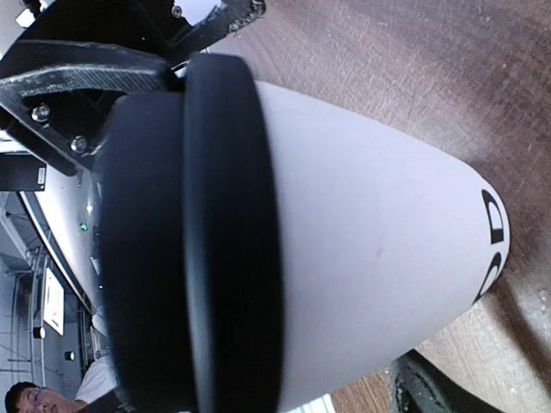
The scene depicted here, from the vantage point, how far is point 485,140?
3.80 inches

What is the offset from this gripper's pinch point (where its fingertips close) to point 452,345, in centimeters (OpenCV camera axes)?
(8.0, 1.2, 1.8)

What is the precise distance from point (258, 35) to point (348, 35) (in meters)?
0.181

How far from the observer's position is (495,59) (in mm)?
85

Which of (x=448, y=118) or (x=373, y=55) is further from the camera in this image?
(x=373, y=55)

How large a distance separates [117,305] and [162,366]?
0.46 inches

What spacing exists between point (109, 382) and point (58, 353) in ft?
12.745

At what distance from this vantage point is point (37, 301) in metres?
3.120

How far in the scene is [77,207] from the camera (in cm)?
362.6

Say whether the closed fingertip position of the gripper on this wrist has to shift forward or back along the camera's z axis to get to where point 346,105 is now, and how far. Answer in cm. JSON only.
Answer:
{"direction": "forward", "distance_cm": 8.6}

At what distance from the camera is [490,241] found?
2.80 inches

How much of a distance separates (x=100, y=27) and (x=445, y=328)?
0.685ft

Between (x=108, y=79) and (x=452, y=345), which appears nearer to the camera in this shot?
(x=108, y=79)

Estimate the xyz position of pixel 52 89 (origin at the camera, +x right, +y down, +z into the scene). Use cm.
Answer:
(-6.8, -3.4, 6.4)

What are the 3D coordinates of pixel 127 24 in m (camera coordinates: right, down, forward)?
(-0.068, -0.081, 0.102)

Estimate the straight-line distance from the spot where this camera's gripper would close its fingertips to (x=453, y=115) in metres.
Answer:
0.121

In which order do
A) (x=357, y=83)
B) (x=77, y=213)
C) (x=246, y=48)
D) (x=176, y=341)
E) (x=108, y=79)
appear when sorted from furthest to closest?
(x=77, y=213) > (x=246, y=48) > (x=357, y=83) > (x=108, y=79) > (x=176, y=341)

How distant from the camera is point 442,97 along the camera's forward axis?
113 mm

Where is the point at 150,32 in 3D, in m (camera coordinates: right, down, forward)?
(-0.058, -0.077, 0.106)

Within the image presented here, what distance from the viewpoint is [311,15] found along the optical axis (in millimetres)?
204

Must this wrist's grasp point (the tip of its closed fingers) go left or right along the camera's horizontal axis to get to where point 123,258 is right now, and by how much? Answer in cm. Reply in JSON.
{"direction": "left", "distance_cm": 2.4}

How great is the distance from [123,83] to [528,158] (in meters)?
0.133

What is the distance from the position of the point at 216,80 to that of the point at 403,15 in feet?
0.438

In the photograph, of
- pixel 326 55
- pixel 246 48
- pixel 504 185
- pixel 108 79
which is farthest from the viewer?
pixel 246 48

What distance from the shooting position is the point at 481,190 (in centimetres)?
7.7

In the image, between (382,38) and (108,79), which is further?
(382,38)

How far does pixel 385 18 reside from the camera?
0.137 m
